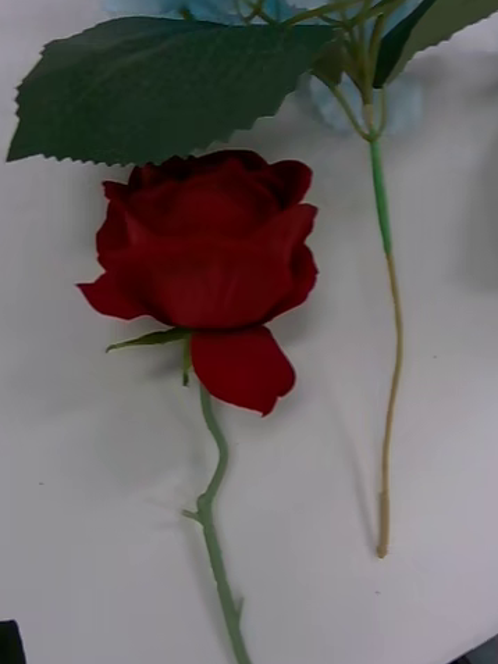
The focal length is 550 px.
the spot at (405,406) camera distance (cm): 27.2
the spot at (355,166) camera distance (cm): 25.8
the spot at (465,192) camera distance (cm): 27.6
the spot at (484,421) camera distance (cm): 28.7
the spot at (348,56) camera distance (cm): 19.3
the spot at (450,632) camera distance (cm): 28.9
